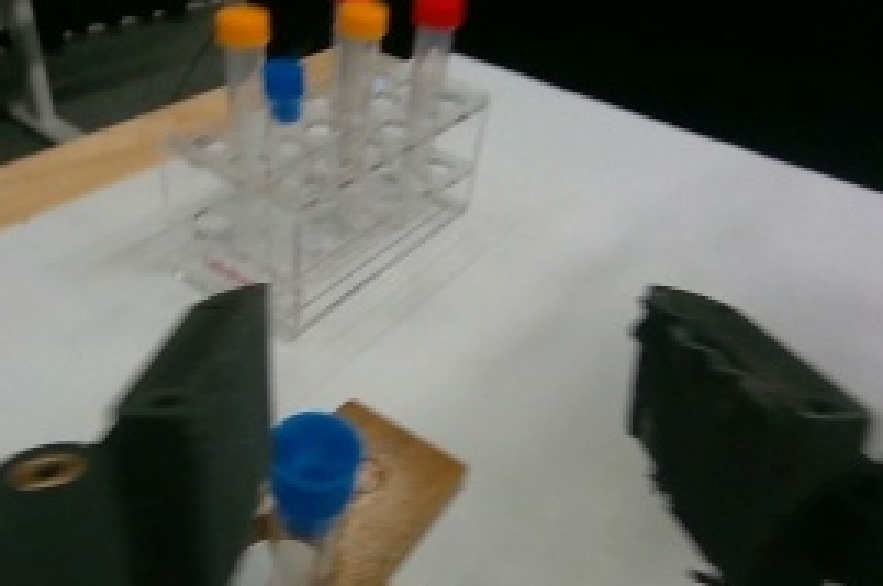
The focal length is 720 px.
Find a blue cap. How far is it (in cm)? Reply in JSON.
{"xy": [317, 449], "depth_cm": 12.2}
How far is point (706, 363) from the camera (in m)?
0.08
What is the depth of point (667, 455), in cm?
9.0
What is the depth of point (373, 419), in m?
0.18
